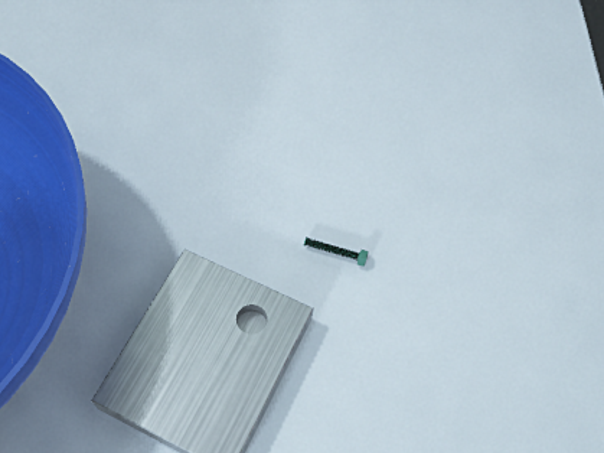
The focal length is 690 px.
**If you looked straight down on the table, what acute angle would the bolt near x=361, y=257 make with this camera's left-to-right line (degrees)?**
16 degrees

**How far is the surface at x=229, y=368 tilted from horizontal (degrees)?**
0 degrees

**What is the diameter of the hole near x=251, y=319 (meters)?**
0.01 m

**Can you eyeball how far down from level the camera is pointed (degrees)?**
61 degrees

